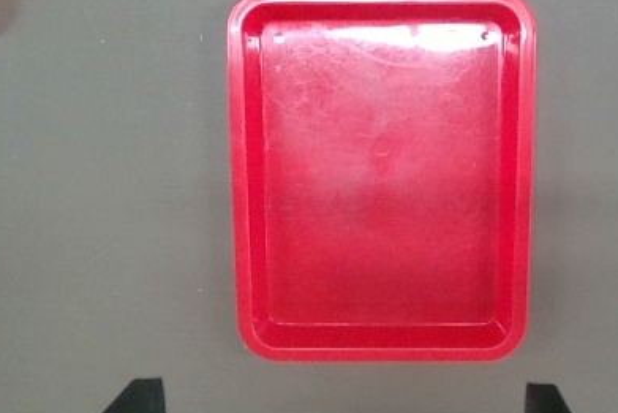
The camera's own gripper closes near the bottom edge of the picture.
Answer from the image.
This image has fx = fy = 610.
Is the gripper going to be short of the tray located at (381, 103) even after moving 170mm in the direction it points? yes
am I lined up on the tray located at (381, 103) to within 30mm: no
